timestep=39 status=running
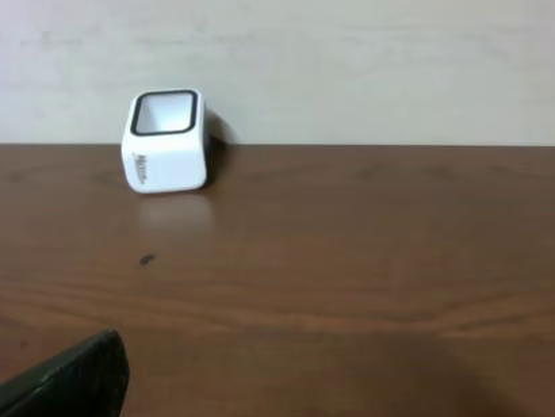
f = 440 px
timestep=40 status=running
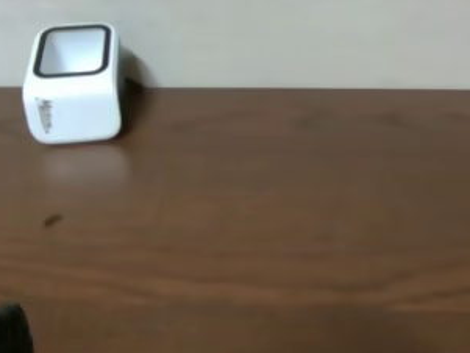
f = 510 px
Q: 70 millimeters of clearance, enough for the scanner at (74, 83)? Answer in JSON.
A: {"estimate": false}
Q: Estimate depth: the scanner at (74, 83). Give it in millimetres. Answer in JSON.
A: {"estimate_mm": 479}
